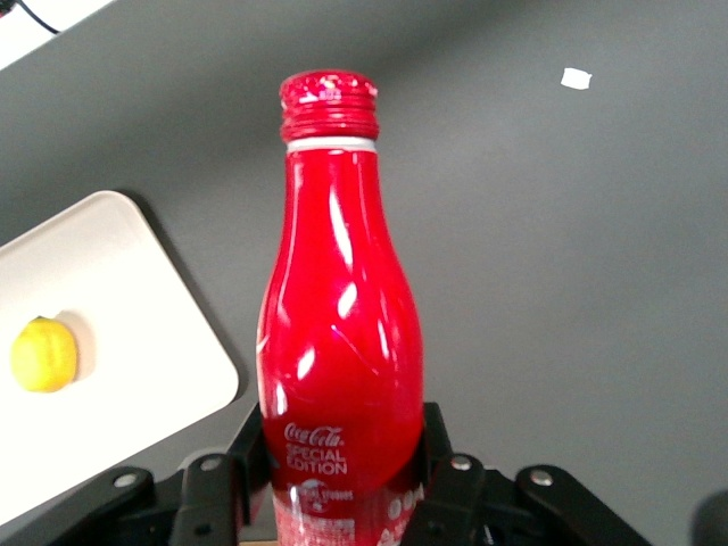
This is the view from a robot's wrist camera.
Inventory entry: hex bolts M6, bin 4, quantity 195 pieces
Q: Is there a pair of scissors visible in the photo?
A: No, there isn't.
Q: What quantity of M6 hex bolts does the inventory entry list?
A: The entry lists 195 pieces.
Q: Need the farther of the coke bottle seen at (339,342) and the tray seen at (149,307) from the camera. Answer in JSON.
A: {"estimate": "tray"}
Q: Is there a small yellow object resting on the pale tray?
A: Yes, there is.
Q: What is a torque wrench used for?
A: A torque wrench is used to tighten a bolt or nut to a specific torque.
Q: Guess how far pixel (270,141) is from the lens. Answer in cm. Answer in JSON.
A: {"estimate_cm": 46.2}
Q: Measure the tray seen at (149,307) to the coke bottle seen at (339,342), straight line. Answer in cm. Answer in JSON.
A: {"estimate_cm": 43.8}
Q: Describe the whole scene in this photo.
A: A red Coca-Cola special edition bottle stands upright between the black jaws of a gripper. To the left, a pale tray with rounded corners holds a small yellow, lemon-like object. The surface behind them is plain grey, with a small white scrap near the upper right.
